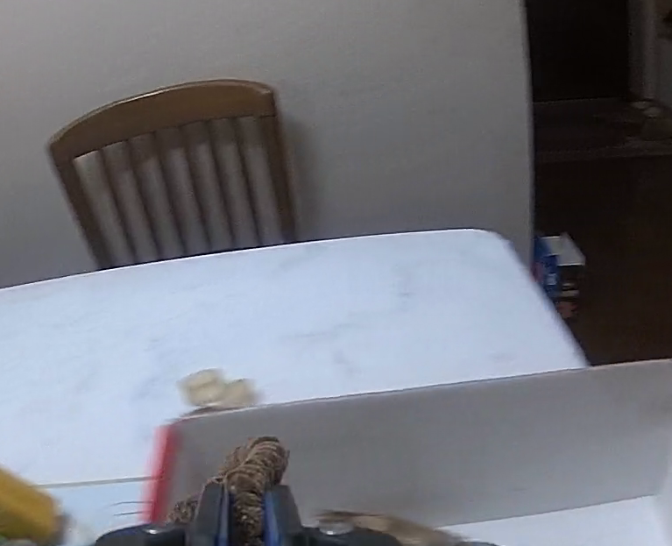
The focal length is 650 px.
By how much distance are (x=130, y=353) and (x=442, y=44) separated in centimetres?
95.6

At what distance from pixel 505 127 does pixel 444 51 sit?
0.216 metres

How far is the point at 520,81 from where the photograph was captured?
129.7cm

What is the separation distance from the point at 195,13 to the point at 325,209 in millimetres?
496

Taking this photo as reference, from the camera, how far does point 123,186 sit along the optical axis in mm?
1271

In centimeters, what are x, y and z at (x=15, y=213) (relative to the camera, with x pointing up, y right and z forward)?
(14.8, -70.9, 133.5)

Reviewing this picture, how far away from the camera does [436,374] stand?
0.483m

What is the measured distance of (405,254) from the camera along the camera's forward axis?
62.7 cm

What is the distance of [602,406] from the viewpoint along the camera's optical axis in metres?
0.319

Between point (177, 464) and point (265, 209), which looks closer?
point (177, 464)

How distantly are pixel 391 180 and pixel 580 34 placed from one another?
75.48 inches

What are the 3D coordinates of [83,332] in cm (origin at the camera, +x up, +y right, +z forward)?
(-5.5, -24.1, 59.2)

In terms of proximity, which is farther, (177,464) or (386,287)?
(386,287)

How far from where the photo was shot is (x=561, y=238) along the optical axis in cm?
161.2

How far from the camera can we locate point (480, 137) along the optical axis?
4.444ft

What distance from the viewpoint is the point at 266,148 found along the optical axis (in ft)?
3.974

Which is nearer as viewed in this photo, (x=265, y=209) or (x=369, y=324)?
(x=369, y=324)
